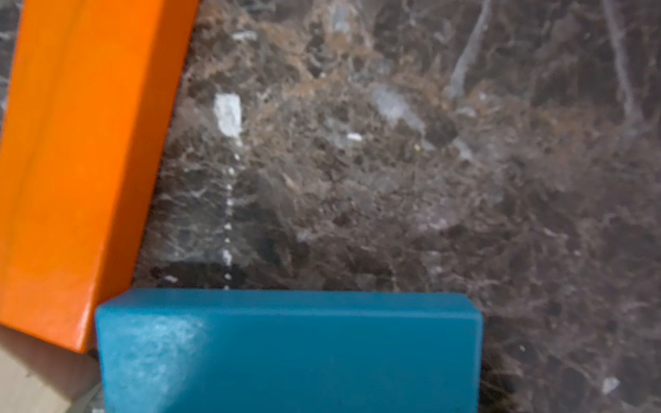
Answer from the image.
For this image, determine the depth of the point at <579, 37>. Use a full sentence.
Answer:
Seen from the camera, the point at <579, 37> lies at a depth of 3 inches.
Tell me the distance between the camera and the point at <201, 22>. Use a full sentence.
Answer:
The z-distance from the camera to the point at <201, 22> is 4 inches.
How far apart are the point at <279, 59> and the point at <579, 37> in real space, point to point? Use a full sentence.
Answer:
The segment joining the point at <279, 59> and the point at <579, 37> has a length of 3 inches.
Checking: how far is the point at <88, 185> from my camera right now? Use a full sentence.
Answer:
The range from the camera to the point at <88, 185> is 3 inches.
